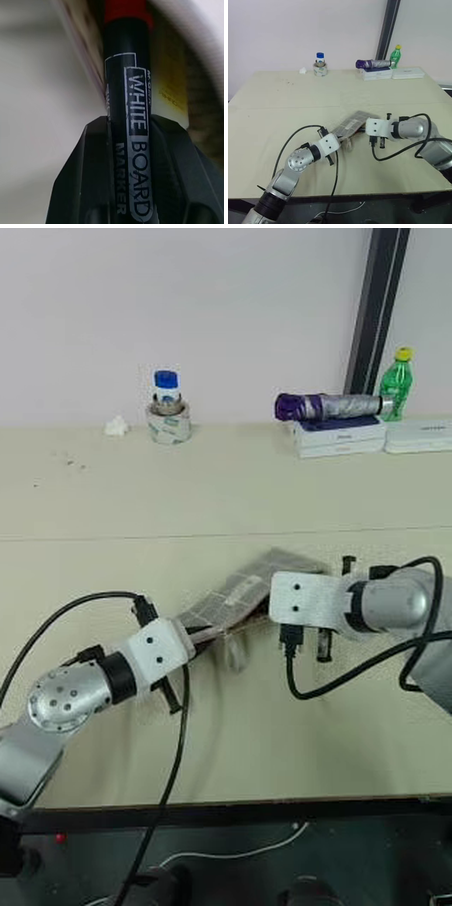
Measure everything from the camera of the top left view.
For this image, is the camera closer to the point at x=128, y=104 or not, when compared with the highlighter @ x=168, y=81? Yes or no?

yes

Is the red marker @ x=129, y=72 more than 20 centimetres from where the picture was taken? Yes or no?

no

